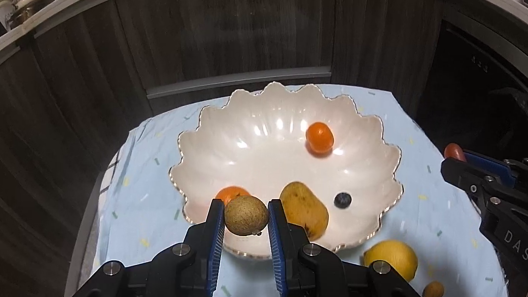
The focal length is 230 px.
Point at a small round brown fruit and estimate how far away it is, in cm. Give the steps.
Position in the image: (247, 215)
Opposite edges: (245, 195), (247, 236)
Span in pixels = sqrt((247 - 245)**2 + (236 - 195)**2) = 41 px
True span ~ 2.1 cm
Distance from the camera = focal length * true span / span in pixels = 230 * 2.1 / 41 = 11.8 cm
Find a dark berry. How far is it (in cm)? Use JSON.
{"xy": [342, 199], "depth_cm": 26.7}
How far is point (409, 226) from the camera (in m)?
0.24
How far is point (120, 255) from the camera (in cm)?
24.4
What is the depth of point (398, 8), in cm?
50.4
